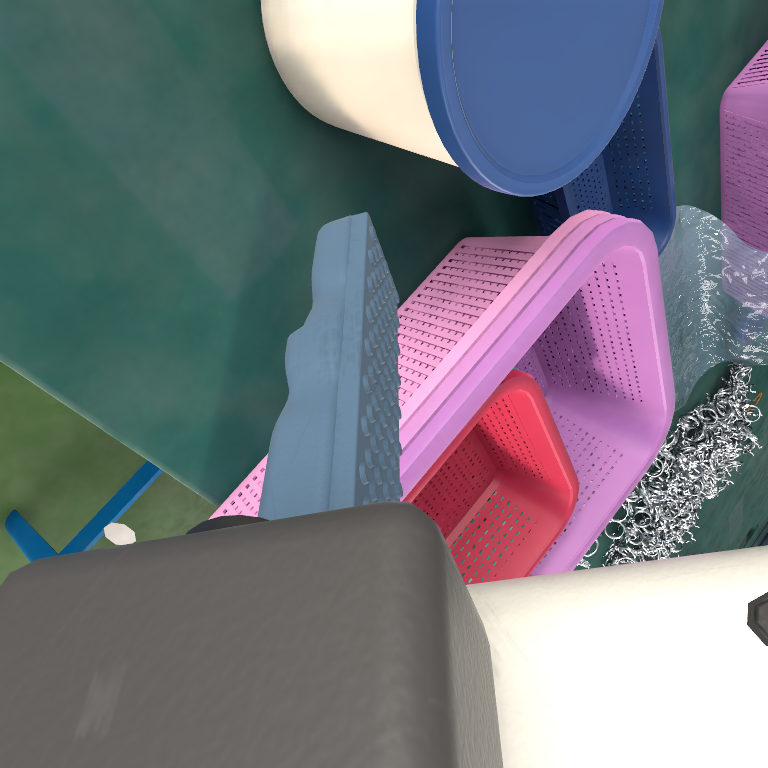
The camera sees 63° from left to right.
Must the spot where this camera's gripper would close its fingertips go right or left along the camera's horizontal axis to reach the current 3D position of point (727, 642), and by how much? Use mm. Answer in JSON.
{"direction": "right", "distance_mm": 25}

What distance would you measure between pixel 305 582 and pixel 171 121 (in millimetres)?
245

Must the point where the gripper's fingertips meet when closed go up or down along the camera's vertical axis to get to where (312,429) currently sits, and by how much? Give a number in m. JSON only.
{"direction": "down", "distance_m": 0.035}

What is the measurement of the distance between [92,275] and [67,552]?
85.6 centimetres

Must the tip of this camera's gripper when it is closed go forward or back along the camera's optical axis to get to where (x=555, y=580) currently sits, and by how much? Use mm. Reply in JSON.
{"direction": "back", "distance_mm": 79}

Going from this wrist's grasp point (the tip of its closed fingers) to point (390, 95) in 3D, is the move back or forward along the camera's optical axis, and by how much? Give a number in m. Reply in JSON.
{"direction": "forward", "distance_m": 0.072}

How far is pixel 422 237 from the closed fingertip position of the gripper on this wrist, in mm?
226

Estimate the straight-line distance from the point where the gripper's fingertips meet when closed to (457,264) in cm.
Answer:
22.8

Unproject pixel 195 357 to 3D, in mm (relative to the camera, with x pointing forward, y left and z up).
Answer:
(288, 87, 12)

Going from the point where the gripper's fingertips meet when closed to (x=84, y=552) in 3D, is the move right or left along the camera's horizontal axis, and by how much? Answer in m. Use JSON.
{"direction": "left", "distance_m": 0.021}

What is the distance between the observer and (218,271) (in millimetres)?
278

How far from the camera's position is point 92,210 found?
0.234 metres

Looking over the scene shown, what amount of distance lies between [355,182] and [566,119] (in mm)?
116

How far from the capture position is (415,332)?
0.335 m

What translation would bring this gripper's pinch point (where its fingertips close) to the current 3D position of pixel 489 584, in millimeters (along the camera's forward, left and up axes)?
(-77, -9, -47)

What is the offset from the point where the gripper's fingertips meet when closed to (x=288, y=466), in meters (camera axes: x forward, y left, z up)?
(-0.050, 0.013, -0.039)

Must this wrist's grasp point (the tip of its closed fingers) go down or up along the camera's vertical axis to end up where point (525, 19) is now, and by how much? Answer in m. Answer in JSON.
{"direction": "up", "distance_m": 0.083}

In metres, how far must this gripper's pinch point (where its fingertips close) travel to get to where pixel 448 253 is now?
0.245

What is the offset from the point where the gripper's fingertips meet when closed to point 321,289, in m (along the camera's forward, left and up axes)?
(-0.021, 0.012, -0.011)

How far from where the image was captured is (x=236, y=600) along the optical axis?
3.6 cm
